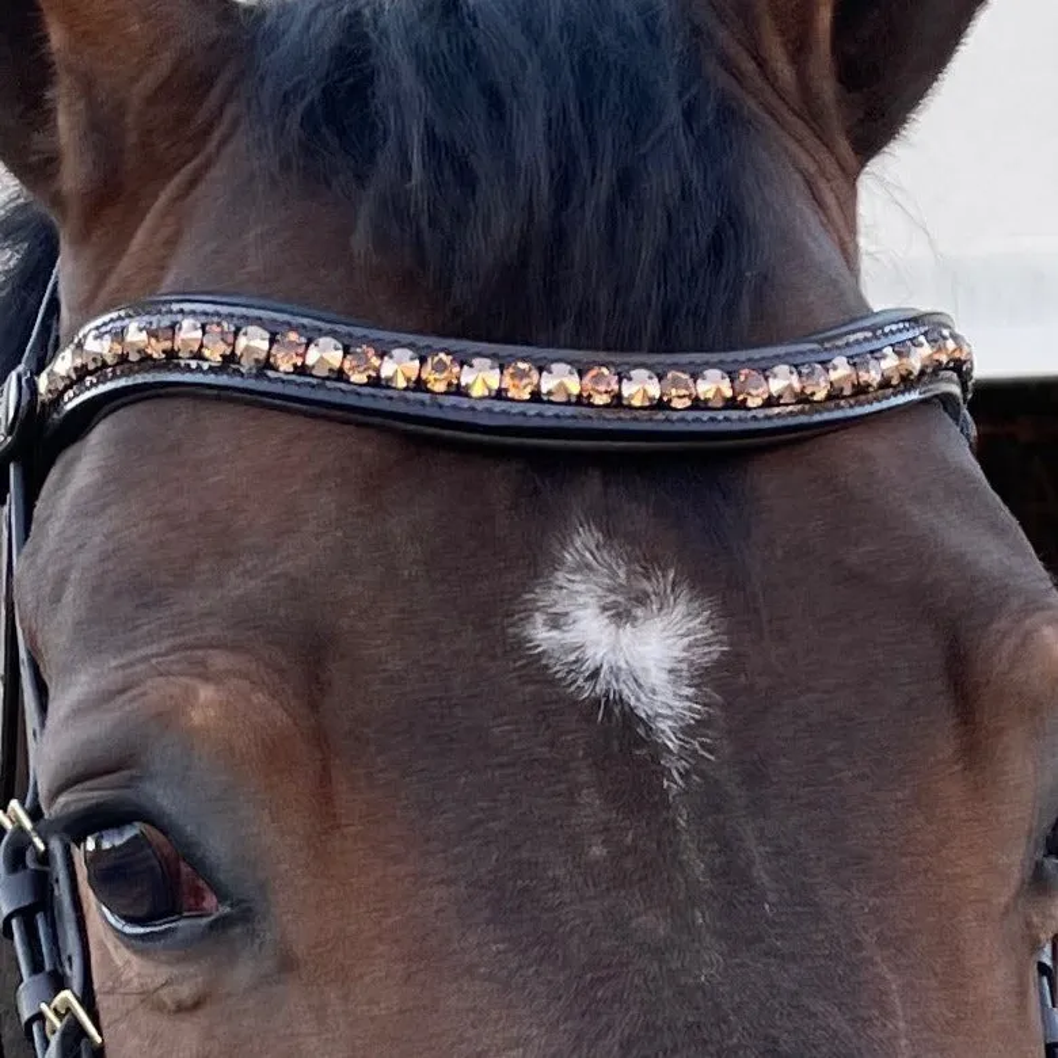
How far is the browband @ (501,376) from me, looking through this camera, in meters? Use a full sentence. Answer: Along the camera's viewing axis, the browband @ (501,376) is 0.630 meters out.
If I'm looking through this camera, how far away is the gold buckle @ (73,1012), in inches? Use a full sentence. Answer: Measured from the camera, the gold buckle @ (73,1012) is 26.7 inches away.
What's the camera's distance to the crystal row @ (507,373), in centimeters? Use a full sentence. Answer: From the viewpoint of this photo, the crystal row @ (507,373) is 63.0 centimeters away.
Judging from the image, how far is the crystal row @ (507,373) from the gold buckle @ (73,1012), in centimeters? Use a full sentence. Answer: distance from the crystal row @ (507,373) to the gold buckle @ (73,1012) is roughly 22.4 centimeters
